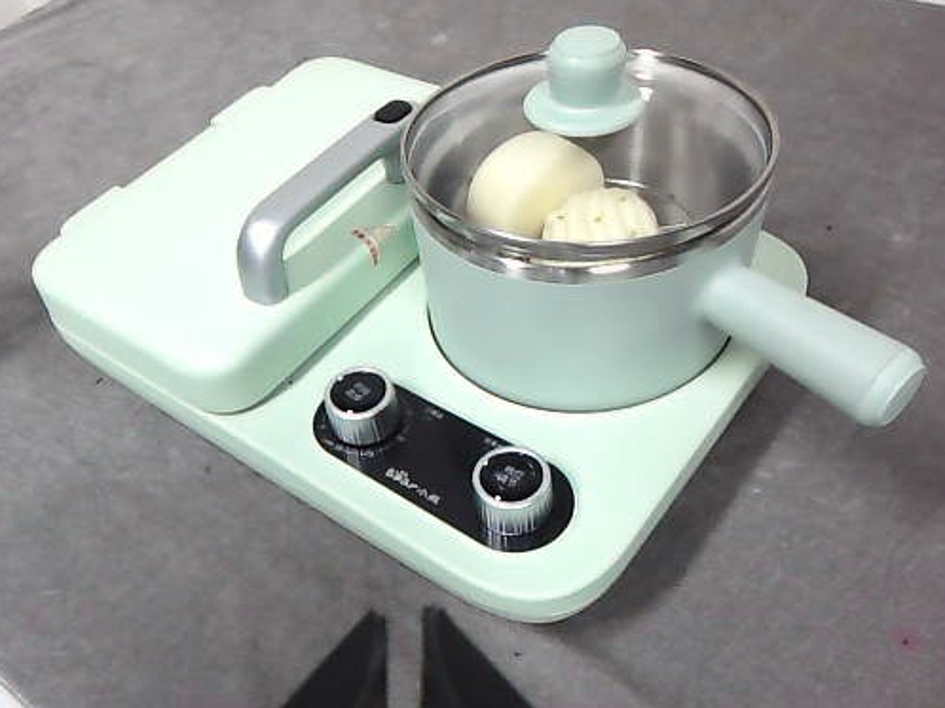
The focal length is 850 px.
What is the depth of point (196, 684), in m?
0.39
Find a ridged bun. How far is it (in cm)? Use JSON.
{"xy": [604, 217], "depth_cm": 37.0}
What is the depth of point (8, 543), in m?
0.46
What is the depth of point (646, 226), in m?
0.37
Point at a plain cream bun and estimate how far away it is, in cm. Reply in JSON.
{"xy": [532, 177], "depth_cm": 39.0}
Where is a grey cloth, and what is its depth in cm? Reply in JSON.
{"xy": [122, 553], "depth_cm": 44.3}
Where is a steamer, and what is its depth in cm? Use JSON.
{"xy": [585, 304], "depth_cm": 33.9}
